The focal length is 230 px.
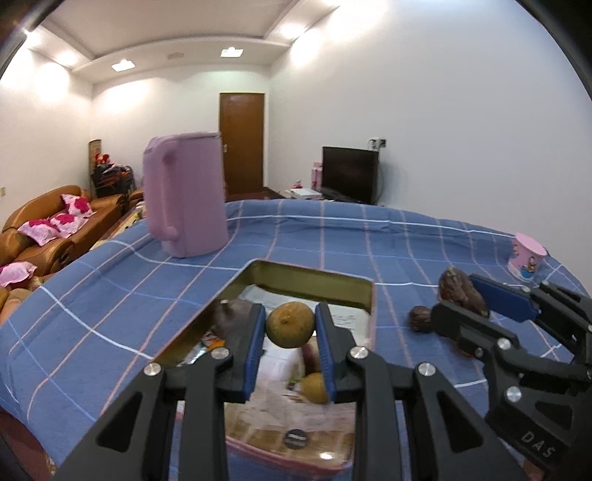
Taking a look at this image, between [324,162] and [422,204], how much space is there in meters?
1.093

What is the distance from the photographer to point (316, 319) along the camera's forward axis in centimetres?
11.1

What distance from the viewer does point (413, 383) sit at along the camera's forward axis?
0.203 ft

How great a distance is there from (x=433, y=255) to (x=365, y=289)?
0.837 ft

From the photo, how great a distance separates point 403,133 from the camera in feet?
4.269

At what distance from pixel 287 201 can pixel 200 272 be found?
0.248 metres

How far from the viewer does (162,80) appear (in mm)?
2691

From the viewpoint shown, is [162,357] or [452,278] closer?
[452,278]

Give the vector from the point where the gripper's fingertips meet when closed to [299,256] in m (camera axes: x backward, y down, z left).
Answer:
(-0.251, -0.029, -0.017)

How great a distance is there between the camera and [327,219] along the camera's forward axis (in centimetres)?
44.7

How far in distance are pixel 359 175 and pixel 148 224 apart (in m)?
1.680

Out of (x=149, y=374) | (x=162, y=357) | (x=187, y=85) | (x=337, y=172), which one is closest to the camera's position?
(x=149, y=374)

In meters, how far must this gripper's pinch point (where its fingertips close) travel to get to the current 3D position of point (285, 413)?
0.090

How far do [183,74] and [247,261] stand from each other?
4.474 meters

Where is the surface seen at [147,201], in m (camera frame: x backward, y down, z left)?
(-0.269, -0.073, 0.201)

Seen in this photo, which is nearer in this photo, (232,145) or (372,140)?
(372,140)

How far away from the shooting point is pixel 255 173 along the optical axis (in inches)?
165.98

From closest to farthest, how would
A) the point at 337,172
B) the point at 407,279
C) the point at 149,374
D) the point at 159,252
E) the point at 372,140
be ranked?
the point at 149,374 < the point at 407,279 < the point at 159,252 < the point at 372,140 < the point at 337,172

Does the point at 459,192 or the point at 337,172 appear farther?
the point at 337,172

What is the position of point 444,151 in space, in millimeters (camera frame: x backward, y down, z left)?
(-1034, -617, -944)

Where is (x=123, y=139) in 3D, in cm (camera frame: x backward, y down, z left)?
(-285.0, -202.6, 296.6)

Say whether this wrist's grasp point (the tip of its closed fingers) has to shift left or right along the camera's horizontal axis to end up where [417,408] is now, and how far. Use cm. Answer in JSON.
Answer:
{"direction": "right", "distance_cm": 4.2}

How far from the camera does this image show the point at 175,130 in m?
3.230

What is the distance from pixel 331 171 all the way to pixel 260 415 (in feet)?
6.899

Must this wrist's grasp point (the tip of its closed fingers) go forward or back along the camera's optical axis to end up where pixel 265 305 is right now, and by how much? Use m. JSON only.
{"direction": "forward", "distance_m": 0.133}

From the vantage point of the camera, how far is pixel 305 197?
2129 millimetres

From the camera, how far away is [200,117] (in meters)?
3.315
